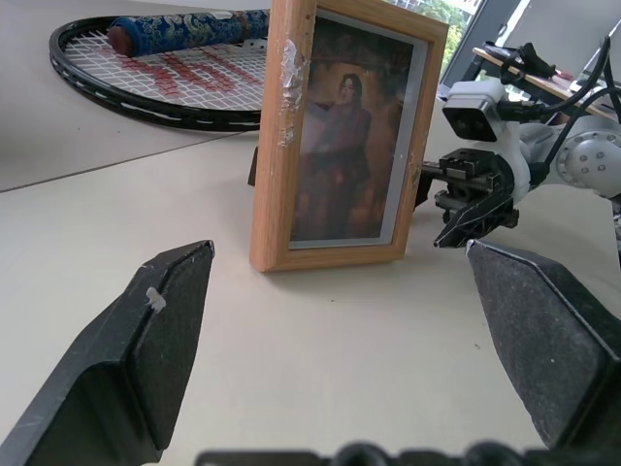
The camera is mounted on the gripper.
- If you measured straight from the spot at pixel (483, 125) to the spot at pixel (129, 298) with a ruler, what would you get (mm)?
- About 302 millimeters
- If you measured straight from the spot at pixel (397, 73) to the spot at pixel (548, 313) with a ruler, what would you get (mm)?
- About 223 millimeters
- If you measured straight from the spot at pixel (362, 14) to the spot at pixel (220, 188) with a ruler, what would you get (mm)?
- About 157 millimeters
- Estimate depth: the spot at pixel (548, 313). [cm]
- About 7.2 centimeters
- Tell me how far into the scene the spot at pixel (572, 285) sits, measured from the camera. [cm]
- About 7.2 centimeters
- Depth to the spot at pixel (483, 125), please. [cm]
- About 30.0 centimeters
